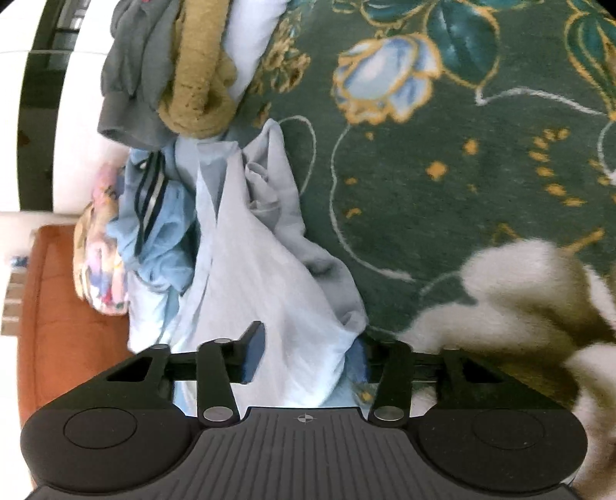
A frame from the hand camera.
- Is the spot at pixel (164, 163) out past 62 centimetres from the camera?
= nope
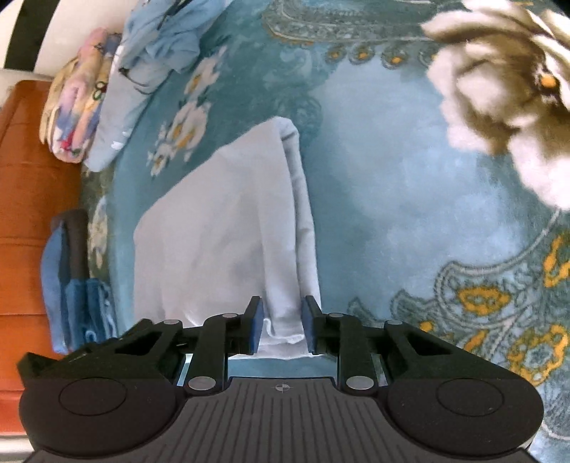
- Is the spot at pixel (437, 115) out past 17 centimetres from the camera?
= nope
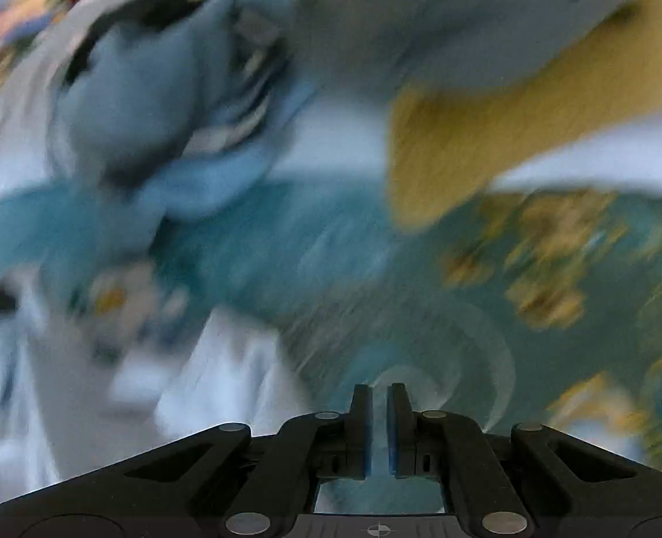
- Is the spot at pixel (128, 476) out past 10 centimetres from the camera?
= nope
